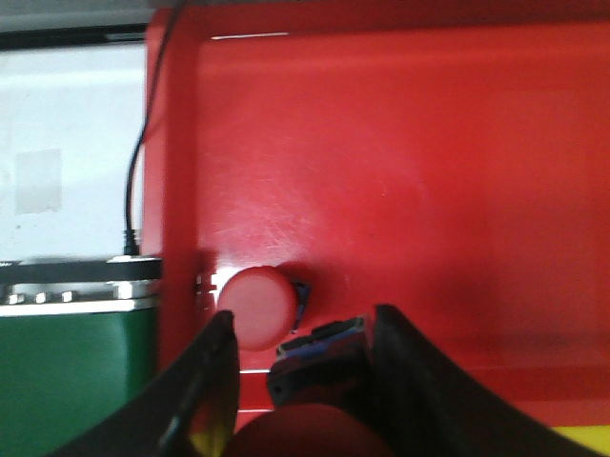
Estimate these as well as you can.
1. Would you say the surface at [169, 431] or the surface at [253, 368] is farther from the camera?
A. the surface at [253, 368] B. the surface at [169, 431]
A
2. Report the depth difference of the surface at [133, 208] with respect to the surface at [127, 399].
A. 46 mm B. 76 mm
B
3. What's the depth of the surface at [230, 302] in this frame?
A. 371 mm B. 213 mm
B
4. What depth does the camera see the surface at [208, 153] at?
A. 62 mm B. 28 mm C. 299 mm D. 136 mm
C
5. Give the depth of the surface at [368, 144] relative to the camera.
A. 292 mm B. 622 mm C. 137 mm D. 1325 mm
A
6. Could you tell me how far apart the surface at [230, 302] and the surface at [253, 368] really are?
A. 185 mm B. 87 mm C. 59 mm D. 127 mm
B
7. In three-dimensional space, how far apart are the surface at [169, 431] and the surface at [133, 208]?
A. 249 mm B. 175 mm
A
